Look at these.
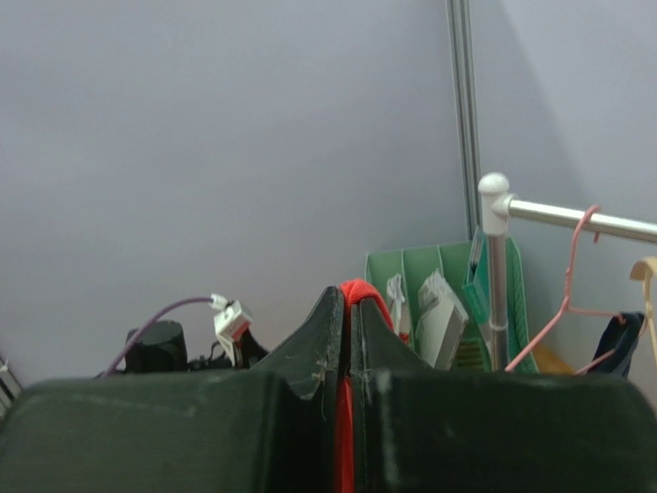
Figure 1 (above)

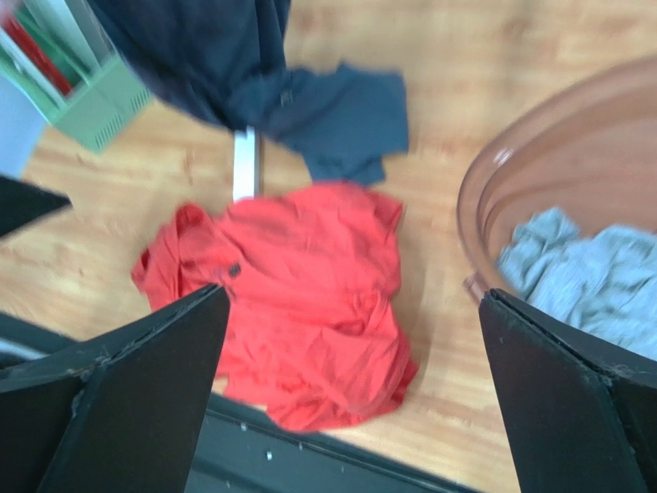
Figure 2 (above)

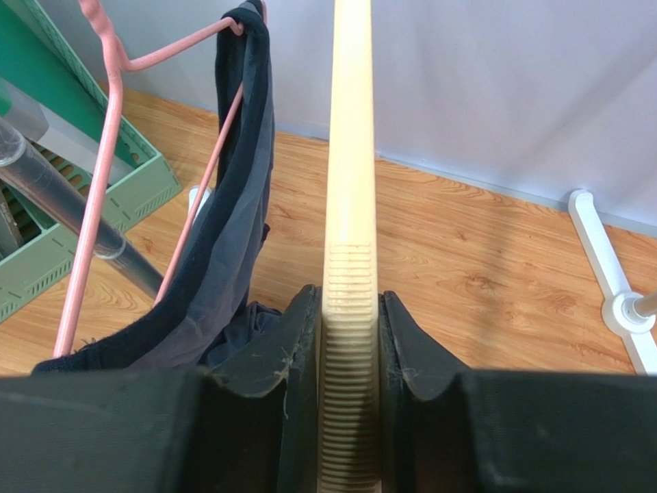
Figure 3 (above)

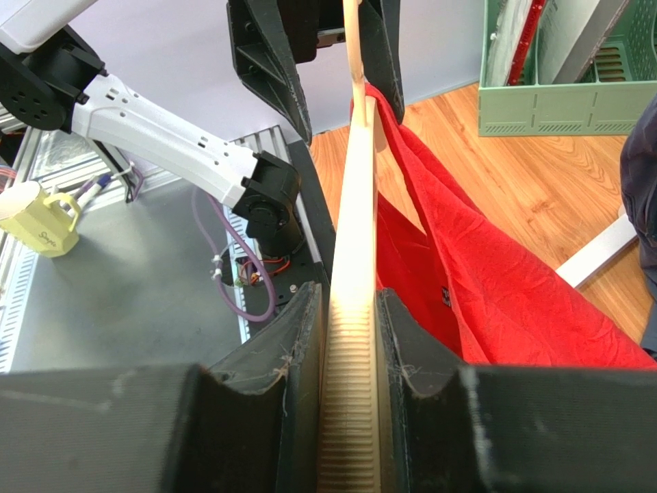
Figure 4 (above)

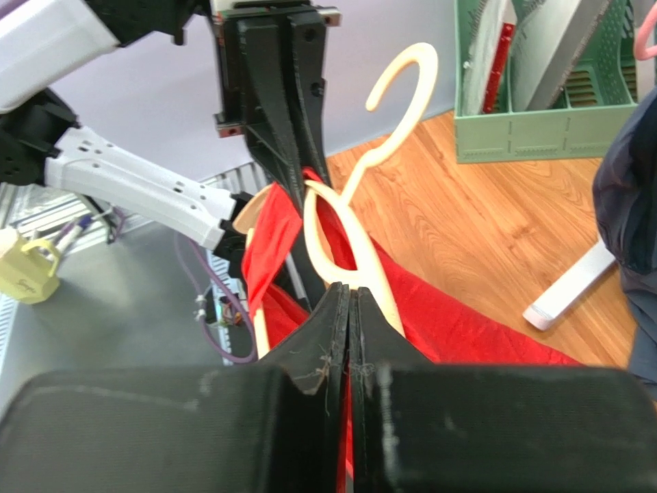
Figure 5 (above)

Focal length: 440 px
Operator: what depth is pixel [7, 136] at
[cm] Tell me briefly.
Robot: From the lens, pixel [7, 136] is about 43.8 centimetres away.
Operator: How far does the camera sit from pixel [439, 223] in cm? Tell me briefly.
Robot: The z-distance from the camera to pixel [439, 223] is 64.9 centimetres.
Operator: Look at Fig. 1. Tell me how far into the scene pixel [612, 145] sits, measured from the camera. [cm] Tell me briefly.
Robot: Looking through the camera, pixel [612, 145] is about 67.9 centimetres away.
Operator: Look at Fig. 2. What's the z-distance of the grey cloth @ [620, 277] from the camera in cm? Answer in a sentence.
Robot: The z-distance from the camera to the grey cloth @ [620, 277] is 40.2 centimetres.
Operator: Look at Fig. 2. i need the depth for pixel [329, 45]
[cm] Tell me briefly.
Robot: The scene depth at pixel [329, 45] is 64.9 centimetres.
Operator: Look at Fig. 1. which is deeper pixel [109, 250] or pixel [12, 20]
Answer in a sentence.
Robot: Checking pixel [109, 250] against pixel [12, 20], the farther from the camera turns out to be pixel [109, 250].
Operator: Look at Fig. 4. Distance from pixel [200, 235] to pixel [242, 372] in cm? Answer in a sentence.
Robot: Measured in 3D, the distance from pixel [242, 372] to pixel [200, 235] is 67.4 centimetres.
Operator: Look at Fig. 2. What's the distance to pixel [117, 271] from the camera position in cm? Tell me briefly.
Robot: The camera is separated from pixel [117, 271] by 63.7 centimetres.
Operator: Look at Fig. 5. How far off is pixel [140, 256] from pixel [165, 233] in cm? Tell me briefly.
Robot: Going straight from pixel [165, 233] to pixel [140, 256] covers 5.8 centimetres.
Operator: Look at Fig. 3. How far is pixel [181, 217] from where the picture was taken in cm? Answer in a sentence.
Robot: Seen from the camera, pixel [181, 217] lies at a depth of 63.7 centimetres.
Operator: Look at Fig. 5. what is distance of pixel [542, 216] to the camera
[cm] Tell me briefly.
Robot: The camera sees pixel [542, 216] at a depth of 60.5 centimetres.
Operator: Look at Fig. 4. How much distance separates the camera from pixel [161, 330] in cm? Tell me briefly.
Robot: The scene depth at pixel [161, 330] is 62.1 centimetres.
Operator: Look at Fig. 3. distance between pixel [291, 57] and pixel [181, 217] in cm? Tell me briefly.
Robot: The distance from pixel [291, 57] to pixel [181, 217] is 26.6 centimetres.
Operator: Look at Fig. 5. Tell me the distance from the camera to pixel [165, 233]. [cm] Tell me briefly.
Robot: Looking through the camera, pixel [165, 233] is about 79.6 centimetres away.
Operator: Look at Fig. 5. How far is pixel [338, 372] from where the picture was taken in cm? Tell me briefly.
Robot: The range from the camera to pixel [338, 372] is 8.2 centimetres.
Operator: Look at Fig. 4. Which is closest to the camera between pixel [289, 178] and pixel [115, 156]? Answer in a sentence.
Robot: Comparing pixel [289, 178] with pixel [115, 156], the nearer to the camera is pixel [289, 178].
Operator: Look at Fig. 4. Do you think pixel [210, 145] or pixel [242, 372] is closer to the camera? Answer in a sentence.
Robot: Pixel [210, 145] and pixel [242, 372] differ in depth, and the closer of them is pixel [242, 372].
